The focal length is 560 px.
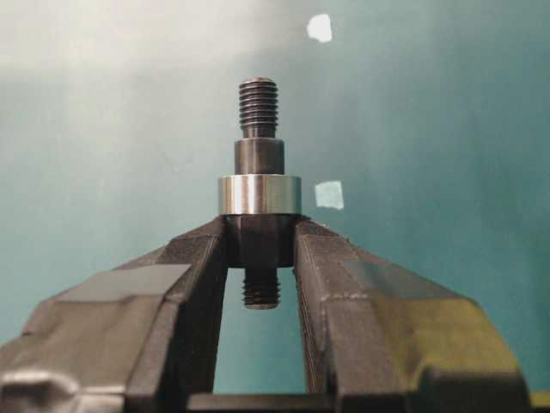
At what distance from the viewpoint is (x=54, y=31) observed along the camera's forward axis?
286 millimetres

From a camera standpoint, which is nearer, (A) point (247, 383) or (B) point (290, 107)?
(A) point (247, 383)

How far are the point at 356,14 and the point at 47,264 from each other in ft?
0.61

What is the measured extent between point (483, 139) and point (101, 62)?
186 millimetres

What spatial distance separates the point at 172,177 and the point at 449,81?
136mm

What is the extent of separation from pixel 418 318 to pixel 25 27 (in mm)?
283

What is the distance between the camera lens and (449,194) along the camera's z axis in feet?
0.79

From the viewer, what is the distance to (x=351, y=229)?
23.9 cm

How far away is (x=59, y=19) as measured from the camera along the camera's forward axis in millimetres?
288

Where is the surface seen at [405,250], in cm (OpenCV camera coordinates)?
(5.6, 1.5, 23.4)

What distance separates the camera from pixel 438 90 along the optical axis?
25.9 cm

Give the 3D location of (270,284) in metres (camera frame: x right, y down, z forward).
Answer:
(0.000, 0.019, 0.155)

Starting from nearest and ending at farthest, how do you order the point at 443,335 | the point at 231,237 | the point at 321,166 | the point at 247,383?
the point at 443,335 < the point at 231,237 < the point at 247,383 < the point at 321,166

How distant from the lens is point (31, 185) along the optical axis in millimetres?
256

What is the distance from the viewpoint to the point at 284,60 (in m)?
0.27

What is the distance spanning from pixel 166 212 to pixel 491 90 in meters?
0.16

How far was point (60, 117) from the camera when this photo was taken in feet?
0.88

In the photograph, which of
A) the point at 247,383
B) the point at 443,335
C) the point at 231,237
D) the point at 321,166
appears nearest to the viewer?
the point at 443,335

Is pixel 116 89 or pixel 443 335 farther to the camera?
pixel 116 89

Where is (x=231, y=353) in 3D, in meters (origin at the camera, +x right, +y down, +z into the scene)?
(-0.016, 0.056, 0.224)

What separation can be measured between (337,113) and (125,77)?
0.10 meters

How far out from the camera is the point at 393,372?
0.207 ft

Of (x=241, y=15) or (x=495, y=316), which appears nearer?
(x=495, y=316)
